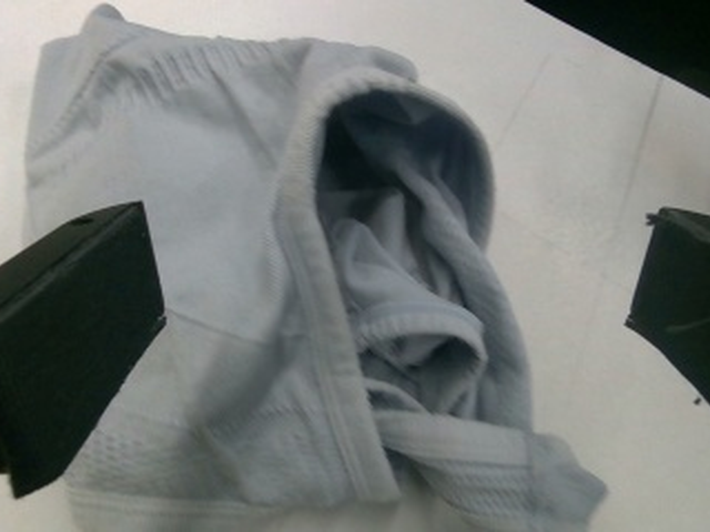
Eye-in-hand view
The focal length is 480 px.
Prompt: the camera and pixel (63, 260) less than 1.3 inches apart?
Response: Nope

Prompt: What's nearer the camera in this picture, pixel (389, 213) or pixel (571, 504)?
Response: Pixel (571, 504)

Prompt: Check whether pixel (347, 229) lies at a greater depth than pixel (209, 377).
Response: Yep

